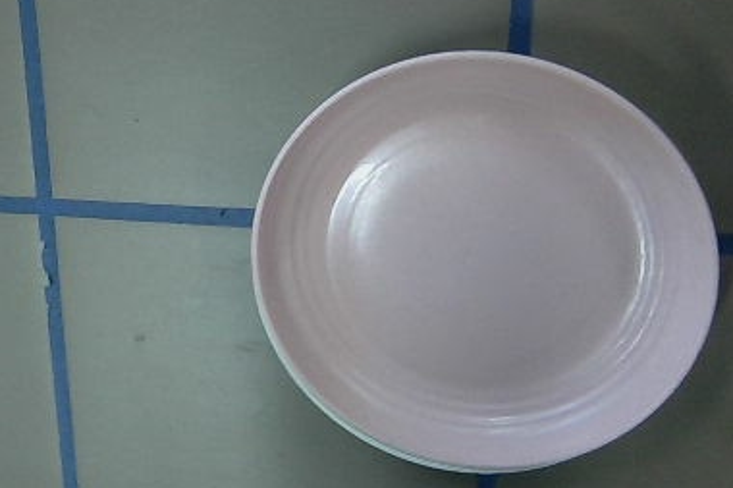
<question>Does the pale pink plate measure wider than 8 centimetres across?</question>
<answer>yes</answer>
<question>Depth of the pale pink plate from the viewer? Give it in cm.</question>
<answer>around 42.3 centimetres</answer>
